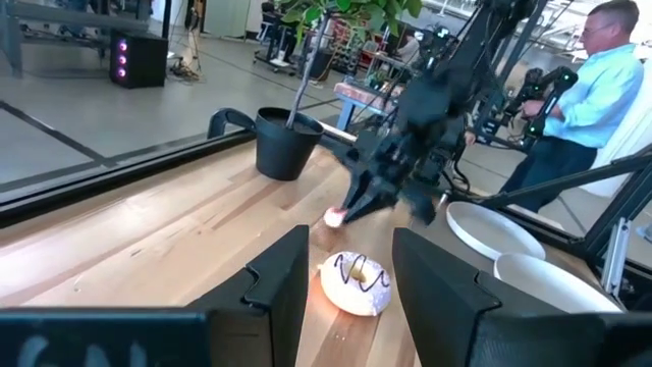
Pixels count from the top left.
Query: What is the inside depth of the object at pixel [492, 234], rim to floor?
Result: About 14 mm
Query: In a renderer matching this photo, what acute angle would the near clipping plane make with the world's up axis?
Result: About 24 deg
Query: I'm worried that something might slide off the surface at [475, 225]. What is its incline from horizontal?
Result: About 1 deg
